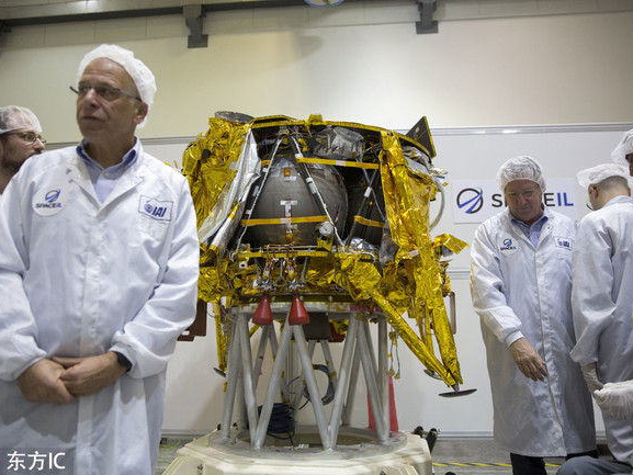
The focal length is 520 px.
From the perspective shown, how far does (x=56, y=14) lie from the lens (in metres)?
6.04

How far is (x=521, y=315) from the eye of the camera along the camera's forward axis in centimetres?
278

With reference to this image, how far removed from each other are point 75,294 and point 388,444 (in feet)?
6.21

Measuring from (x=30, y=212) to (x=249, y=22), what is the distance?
4.83 metres

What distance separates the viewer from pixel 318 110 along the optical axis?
5473 millimetres

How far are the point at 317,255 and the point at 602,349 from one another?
58.5 inches

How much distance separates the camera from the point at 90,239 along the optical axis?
1593 mm

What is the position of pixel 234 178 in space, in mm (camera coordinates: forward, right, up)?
(2792, -443, 320)

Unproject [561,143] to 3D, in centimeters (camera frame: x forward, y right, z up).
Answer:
(483, 231, 89)

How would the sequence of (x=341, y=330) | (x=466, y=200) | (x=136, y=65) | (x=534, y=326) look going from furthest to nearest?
(x=466, y=200)
(x=341, y=330)
(x=534, y=326)
(x=136, y=65)

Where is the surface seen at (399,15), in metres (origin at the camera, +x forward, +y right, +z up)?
(5.70, 0.92, 2.45)

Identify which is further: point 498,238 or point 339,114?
point 339,114

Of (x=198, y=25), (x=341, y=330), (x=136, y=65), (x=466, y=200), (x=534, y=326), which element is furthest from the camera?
(x=198, y=25)

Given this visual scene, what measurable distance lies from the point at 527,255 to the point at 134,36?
5.12 meters

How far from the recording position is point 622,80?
5383mm

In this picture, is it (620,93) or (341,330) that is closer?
(341,330)

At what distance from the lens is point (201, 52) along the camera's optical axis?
580 cm

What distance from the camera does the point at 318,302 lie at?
280cm

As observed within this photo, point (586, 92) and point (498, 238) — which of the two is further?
point (586, 92)

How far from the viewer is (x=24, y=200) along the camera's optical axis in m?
1.64

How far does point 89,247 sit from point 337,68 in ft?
14.8

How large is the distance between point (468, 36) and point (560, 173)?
1.89 meters

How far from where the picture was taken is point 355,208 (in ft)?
10.0
